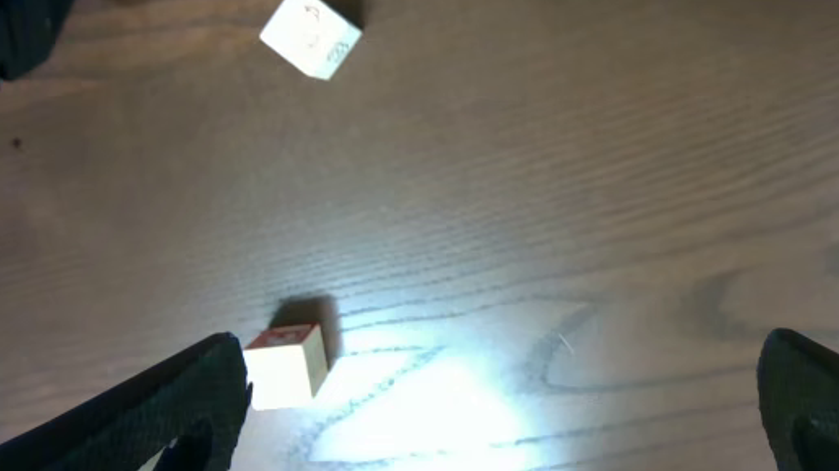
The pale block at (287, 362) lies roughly 0.19m from the fingertips.
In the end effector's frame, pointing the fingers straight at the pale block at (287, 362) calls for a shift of 0.10m to the left and 0.11m down.
